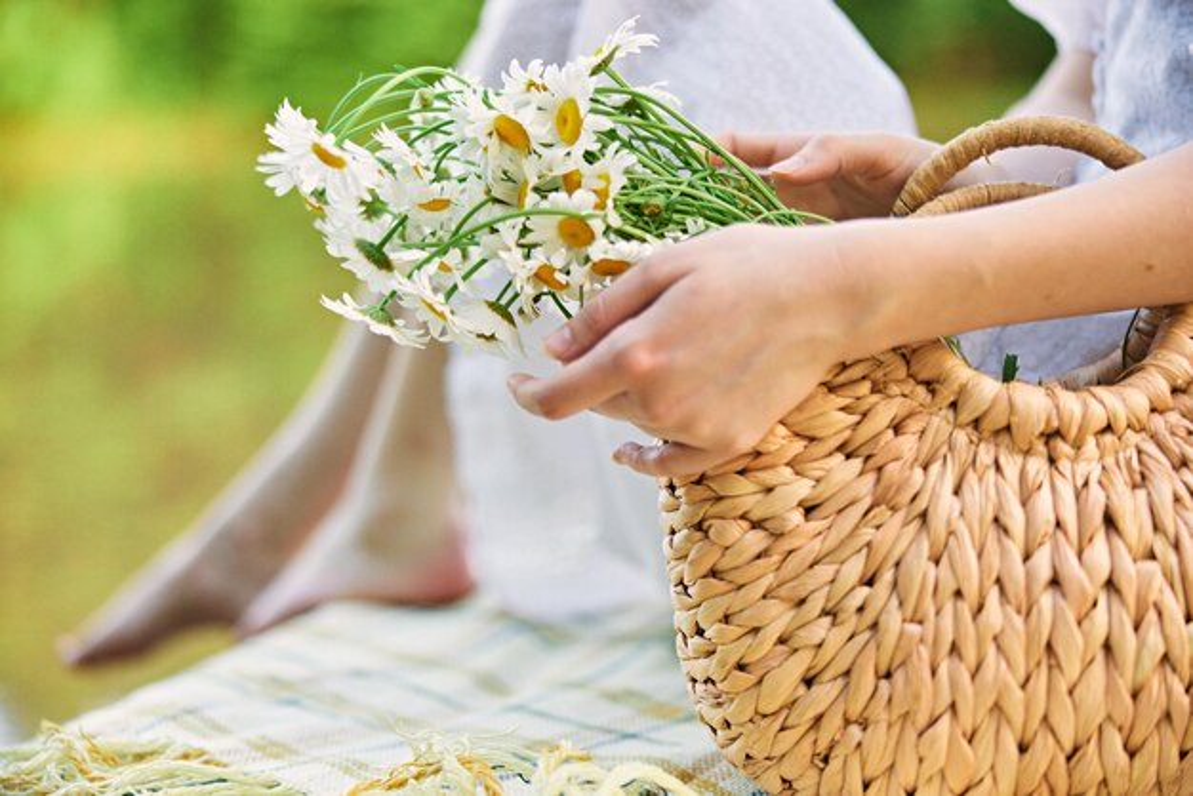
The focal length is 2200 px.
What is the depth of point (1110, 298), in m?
1.04
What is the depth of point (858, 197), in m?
1.23
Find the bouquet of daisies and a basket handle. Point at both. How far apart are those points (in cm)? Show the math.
Bouquet of daisies: at (504, 189), depth ≈ 101.8 cm
Basket handle: at (1011, 139), depth ≈ 109.7 cm
Gap across the image ≈ 25.2 cm
Depth gap = 109.7 - 101.8 = 7.9 cm
Distance = √(gap across the image² + depth gap²) = √(25.2² + 7.9²) = 26.4 cm
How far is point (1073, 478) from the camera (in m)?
1.02
